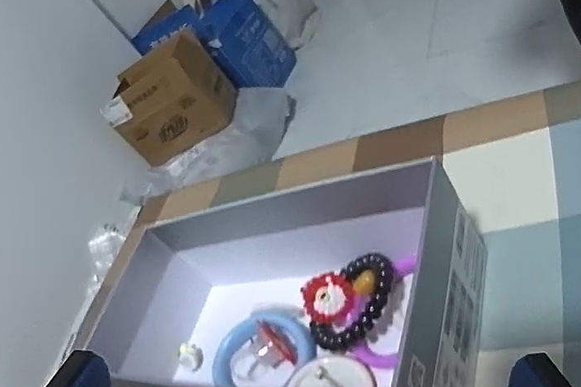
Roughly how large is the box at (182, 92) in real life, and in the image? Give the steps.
Physical size ≈ 28.9 cm
Opposite edges: (124, 138), (216, 66)
Size in pixels = √((216 - 124)² + (138 - 66)²) = 117 px
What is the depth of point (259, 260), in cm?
27.8
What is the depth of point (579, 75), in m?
0.853
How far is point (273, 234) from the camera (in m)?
0.255
